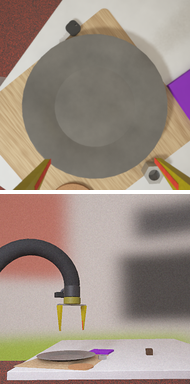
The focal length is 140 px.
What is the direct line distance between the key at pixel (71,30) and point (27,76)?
They're about 5 in apart.

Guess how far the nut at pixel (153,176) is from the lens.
Approximately 10 in.

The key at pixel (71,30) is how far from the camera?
Looks like 10 in.

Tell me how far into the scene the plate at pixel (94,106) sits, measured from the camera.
10 in.

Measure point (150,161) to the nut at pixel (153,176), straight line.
Best guess: 1 in.

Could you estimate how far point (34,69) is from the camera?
Estimated at 10 in.

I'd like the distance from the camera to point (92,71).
10 in or so.

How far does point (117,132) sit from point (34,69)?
I'd say 7 in.

